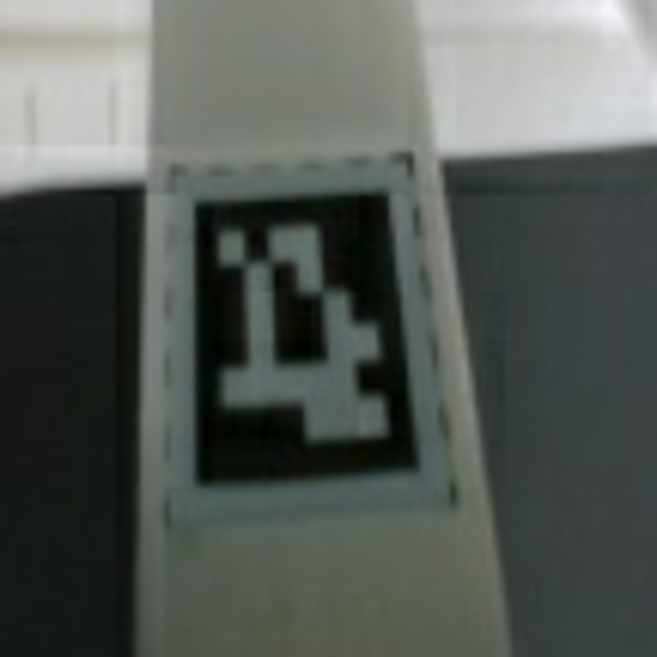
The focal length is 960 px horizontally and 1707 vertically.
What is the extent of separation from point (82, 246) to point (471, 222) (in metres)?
0.120

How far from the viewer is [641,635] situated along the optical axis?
1.297 ft

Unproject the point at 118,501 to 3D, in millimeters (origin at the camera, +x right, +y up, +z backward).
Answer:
(-70, -32, -317)

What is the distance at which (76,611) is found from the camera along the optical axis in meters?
0.332

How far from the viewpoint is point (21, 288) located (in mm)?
279

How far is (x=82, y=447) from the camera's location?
1.003 ft

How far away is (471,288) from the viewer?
0.313m

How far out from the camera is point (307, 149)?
0.321ft

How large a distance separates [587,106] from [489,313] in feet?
0.230

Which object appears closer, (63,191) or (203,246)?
(203,246)

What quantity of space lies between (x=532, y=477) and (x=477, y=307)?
54mm

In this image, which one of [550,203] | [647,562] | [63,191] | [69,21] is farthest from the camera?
[647,562]

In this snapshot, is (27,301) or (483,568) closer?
(483,568)

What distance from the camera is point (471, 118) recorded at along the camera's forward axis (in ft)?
0.820

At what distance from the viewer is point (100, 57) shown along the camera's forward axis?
0.748 ft

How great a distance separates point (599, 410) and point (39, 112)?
0.678ft

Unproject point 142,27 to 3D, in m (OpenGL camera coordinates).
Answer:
(-0.045, 0.041, -0.228)

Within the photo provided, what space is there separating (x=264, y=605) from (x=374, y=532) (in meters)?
0.010

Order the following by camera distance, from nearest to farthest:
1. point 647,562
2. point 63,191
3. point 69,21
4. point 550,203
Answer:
point 69,21 → point 63,191 → point 550,203 → point 647,562

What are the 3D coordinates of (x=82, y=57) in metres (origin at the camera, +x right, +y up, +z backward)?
(-0.059, 0.037, -0.227)

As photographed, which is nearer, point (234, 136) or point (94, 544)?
point (234, 136)

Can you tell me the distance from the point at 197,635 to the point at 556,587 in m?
0.315

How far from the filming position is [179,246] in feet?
0.303
